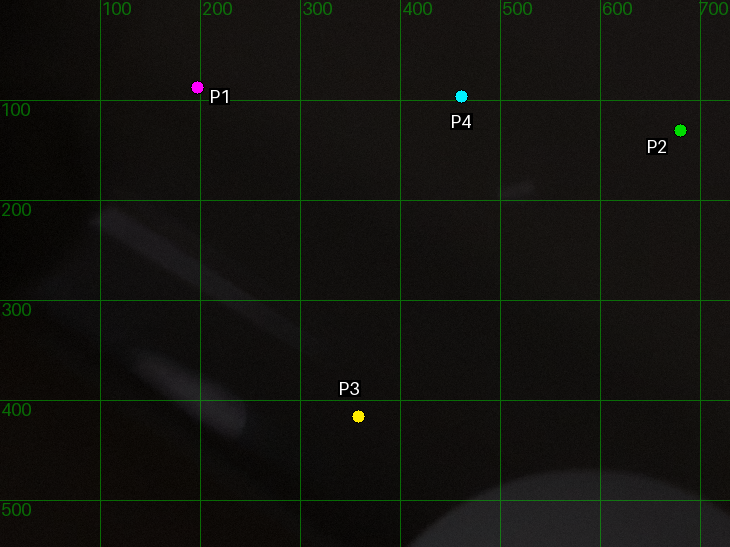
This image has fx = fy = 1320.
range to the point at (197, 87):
26.7 cm
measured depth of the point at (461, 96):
24.9 cm
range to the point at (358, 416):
25.0 cm
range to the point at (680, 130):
23.4 cm
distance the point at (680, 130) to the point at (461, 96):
4.2 cm
